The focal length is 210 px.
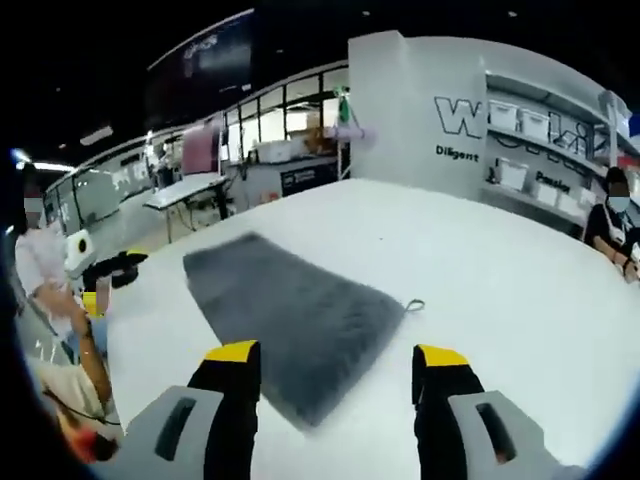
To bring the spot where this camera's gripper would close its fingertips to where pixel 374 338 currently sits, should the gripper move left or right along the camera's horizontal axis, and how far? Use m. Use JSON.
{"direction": "right", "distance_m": 0.033}

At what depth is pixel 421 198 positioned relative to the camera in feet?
2.491

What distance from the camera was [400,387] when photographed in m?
0.178

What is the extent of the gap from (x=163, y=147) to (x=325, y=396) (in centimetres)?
649.7

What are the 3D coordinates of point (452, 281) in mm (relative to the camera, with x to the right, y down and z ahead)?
(209, 55, 321)

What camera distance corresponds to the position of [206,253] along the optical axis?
34.9cm

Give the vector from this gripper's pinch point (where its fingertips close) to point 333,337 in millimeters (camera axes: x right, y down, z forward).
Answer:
(-9, 35, 77)

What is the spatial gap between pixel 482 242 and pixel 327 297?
43.5cm

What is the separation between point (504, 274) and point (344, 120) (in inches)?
90.16

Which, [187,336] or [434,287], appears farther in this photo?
[434,287]

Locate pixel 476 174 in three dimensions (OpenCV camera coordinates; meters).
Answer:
(1.639, -0.854, 1.876)

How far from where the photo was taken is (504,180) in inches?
55.25

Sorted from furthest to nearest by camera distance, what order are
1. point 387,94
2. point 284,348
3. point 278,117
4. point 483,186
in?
point 278,117 → point 387,94 → point 483,186 → point 284,348

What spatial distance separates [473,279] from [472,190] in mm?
2277

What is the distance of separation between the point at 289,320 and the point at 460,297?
258 mm

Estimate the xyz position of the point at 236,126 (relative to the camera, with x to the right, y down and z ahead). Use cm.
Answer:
(-246.7, -320.2, 440.2)

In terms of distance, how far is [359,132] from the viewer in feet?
6.889

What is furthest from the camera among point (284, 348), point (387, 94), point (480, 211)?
point (387, 94)

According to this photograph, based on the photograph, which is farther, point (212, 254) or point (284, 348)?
point (212, 254)

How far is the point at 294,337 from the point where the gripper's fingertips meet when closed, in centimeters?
10.1

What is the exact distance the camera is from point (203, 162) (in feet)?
2.067

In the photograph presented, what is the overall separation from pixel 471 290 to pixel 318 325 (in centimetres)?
26.1

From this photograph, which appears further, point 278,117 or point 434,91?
point 278,117

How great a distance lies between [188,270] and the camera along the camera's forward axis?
311 mm

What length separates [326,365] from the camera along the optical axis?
0.179 metres

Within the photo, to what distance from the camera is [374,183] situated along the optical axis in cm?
97.8

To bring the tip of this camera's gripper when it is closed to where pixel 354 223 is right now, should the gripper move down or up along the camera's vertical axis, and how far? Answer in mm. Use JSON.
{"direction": "up", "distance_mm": 124}
